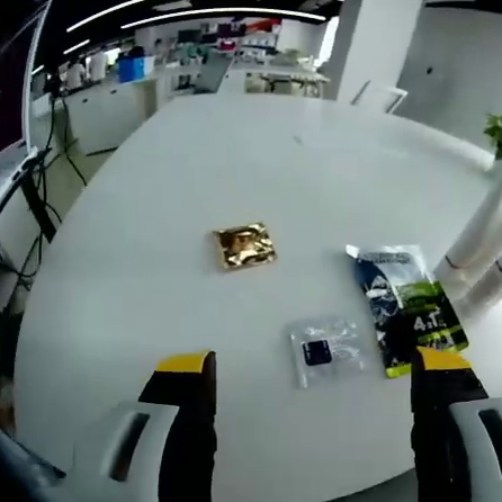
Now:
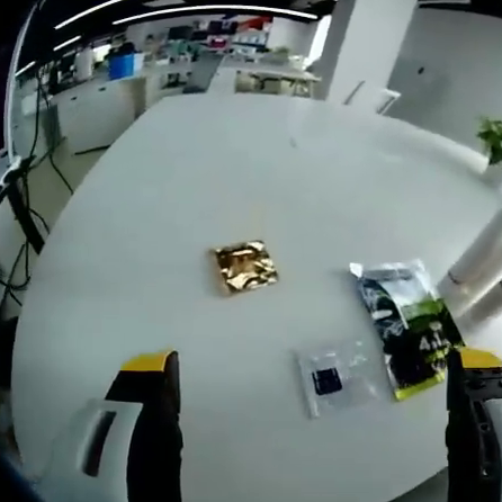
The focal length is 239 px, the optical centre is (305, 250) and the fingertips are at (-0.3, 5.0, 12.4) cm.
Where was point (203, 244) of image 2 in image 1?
[206, 227]
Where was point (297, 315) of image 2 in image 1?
[293, 291]
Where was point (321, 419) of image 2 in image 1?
[310, 390]
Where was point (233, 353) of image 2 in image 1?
[229, 325]
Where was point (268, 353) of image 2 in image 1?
[263, 328]
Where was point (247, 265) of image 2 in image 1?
[247, 245]
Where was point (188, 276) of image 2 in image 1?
[190, 257]
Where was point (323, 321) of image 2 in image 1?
[318, 297]
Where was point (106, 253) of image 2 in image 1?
[115, 237]
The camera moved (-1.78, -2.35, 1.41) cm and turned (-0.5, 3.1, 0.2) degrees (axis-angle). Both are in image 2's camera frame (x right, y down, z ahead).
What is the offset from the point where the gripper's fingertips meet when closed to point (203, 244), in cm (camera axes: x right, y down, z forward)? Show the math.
Match in image 1: (206, 227)
Lens distortion: too large to triangulate
Estimated depth ~ 25.5 cm
Right of the camera ~ -11.7 cm
Down from the camera ~ -0.7 cm
From the fingertips = (right, down, depth) - fingertips = (-11.7, -0.7, 25.5) - (-0.3, 5.0, 12.4) = (-11.4, -5.7, 13.1) cm
Would the fingertips close on that exact spot? no
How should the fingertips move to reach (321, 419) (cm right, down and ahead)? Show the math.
Match in image 1: (310, 390)
Lens distortion: too large to triangulate
Estimated depth ~ 15.8 cm
Right of the camera ~ 1.3 cm
Down from the camera ~ 13.7 cm
From the fingertips = (right, down, depth) - fingertips = (1.3, 13.7, 15.8) - (-0.3, 5.0, 12.4) = (1.6, 8.7, 3.4) cm
Would the fingertips close on that exact spot? no
